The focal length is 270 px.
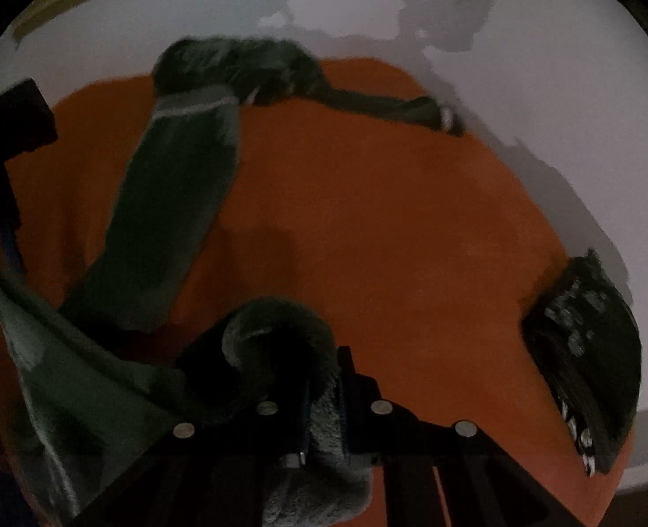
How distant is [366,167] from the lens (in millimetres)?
384

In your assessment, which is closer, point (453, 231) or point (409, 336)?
point (409, 336)

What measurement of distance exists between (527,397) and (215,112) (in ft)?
1.970

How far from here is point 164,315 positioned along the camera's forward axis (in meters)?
0.216

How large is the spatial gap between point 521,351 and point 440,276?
149 mm

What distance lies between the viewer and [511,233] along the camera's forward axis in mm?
380

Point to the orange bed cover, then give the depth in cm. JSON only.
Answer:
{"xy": [390, 250], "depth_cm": 30.2}

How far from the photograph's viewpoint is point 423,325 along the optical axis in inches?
10.18

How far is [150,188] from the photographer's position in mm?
271

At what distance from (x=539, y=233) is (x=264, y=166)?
505 mm

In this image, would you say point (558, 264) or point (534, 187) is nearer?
point (558, 264)

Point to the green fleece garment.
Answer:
(178, 205)

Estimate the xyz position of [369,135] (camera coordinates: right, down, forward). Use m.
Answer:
(0.079, -0.227, 0.440)

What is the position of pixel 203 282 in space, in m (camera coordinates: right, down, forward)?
(-0.112, 0.016, 0.238)

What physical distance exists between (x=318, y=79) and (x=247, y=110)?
0.148 m

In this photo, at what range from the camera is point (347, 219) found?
31.5 cm

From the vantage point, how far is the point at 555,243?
0.416 meters

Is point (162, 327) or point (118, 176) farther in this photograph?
point (118, 176)

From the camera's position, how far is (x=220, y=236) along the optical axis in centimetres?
27.0
